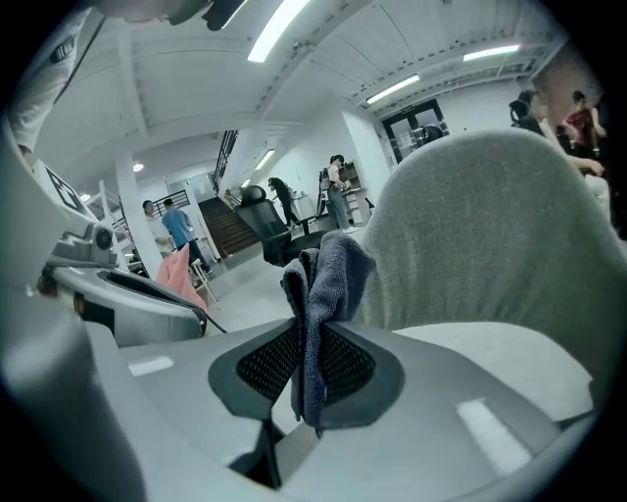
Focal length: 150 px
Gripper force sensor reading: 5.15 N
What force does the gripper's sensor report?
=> The gripper's force sensor reports 5.15 N.
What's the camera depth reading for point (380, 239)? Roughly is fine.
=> approx. 20 cm
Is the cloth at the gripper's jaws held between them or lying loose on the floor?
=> Held between the jaws
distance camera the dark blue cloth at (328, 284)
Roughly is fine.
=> approx. 10 cm
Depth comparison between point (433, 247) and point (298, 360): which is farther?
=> point (433, 247)
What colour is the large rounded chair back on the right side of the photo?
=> Grey
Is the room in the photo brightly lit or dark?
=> Brightly lit
